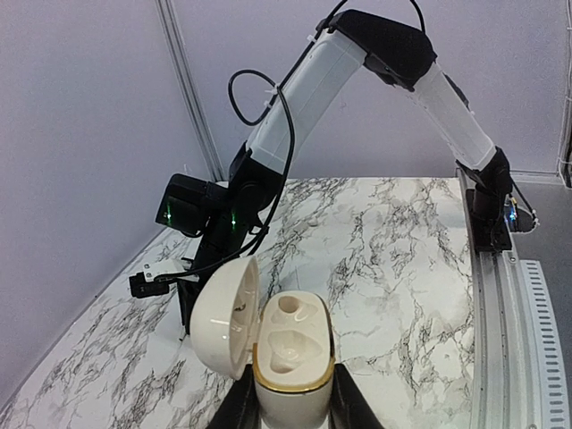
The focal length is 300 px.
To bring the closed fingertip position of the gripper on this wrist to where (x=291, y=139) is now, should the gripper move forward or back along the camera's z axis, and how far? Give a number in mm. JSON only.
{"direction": "forward", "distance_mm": 244}

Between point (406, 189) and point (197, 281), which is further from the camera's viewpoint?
point (406, 189)

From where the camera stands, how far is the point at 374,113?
0.69m

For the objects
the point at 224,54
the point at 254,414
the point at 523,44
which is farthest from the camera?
the point at 224,54

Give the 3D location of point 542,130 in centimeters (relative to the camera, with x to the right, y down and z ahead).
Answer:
(58.9, -21.0, 51.8)

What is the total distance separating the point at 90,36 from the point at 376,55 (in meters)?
0.67

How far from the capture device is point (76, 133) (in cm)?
53.6

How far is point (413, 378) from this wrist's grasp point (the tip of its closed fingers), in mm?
282

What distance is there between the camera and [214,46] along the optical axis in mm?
733

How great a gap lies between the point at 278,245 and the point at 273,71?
45.9cm

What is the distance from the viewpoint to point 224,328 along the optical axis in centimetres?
6.8

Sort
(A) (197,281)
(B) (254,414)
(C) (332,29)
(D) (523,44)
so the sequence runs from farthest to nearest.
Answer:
(D) (523,44) > (A) (197,281) > (C) (332,29) > (B) (254,414)

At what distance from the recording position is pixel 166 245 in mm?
680

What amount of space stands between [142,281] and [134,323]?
7.24 inches

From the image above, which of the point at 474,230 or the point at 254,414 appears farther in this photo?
the point at 474,230

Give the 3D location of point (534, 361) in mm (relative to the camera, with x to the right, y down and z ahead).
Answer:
(296, 172, 258)

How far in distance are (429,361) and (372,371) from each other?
0.07 meters

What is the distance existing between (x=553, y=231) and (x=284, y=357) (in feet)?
1.95

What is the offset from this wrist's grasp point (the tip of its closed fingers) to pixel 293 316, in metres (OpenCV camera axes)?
(0.000, -0.021, 0.005)

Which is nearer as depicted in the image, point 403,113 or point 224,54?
point 403,113

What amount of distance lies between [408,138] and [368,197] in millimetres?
197

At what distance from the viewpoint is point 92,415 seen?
1.048 feet

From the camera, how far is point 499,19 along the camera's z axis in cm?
43.3

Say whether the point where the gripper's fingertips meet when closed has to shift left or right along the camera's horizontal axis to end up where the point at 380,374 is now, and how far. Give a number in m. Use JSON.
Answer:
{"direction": "right", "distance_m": 0.104}

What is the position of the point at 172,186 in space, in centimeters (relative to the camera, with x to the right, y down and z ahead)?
(-14.8, -4.2, 35.3)

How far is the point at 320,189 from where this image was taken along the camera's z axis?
2.385 ft

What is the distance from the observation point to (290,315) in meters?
0.10
